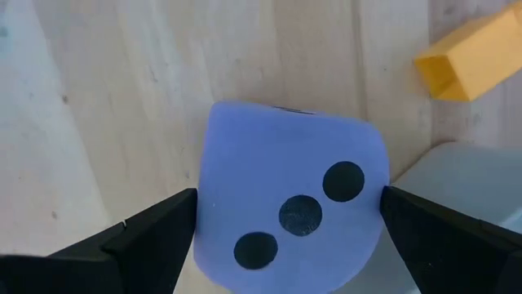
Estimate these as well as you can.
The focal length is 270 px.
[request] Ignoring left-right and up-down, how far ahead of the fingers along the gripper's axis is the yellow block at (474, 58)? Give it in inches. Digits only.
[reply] 2.0
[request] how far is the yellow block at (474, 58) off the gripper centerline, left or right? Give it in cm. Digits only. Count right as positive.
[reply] 10.1
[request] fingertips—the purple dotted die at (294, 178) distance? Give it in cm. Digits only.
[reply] 1.1
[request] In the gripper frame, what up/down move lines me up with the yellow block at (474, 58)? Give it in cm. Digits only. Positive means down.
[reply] -5.4
